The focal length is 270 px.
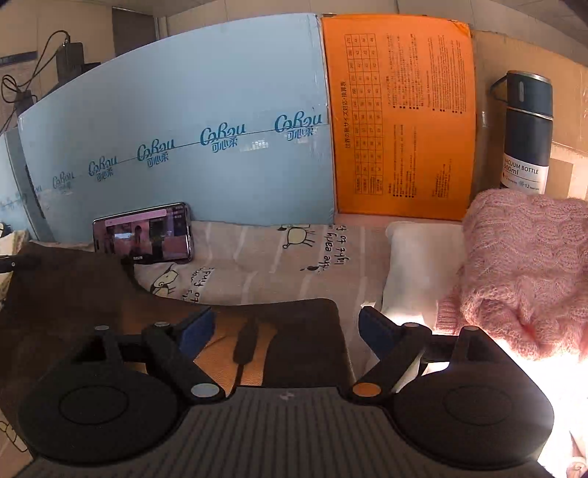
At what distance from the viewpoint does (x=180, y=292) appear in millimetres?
248

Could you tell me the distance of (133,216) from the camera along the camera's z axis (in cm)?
33.2

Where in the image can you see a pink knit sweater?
(525, 265)

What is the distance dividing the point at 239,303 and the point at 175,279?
80mm

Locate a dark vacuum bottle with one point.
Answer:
(527,135)

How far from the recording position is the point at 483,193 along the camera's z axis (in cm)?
16.4

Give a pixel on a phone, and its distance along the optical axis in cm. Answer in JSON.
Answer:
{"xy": [145, 235], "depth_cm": 33.2}

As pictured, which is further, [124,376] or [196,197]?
[196,197]

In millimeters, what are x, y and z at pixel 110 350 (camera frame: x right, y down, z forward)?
(-53, 32, 66)

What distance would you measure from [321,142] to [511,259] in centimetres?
24.3

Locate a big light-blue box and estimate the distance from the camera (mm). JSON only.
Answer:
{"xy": [183, 139], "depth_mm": 295}

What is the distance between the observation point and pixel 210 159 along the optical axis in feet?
1.015

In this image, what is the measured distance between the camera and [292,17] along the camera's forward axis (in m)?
0.228

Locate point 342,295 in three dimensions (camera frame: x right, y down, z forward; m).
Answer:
(0.046, 0.042, 0.221)

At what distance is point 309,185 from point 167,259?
0.204 m

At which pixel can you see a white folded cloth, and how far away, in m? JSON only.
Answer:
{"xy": [419, 268], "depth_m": 0.193}

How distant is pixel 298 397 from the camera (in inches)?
2.18

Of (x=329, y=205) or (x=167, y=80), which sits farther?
(x=329, y=205)

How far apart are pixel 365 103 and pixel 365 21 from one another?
4.66 inches

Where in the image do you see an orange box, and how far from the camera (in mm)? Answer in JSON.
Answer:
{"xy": [400, 117], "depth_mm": 309}

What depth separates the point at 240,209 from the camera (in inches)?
13.46

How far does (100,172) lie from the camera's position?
30.5 cm

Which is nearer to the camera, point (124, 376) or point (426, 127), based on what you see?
point (124, 376)
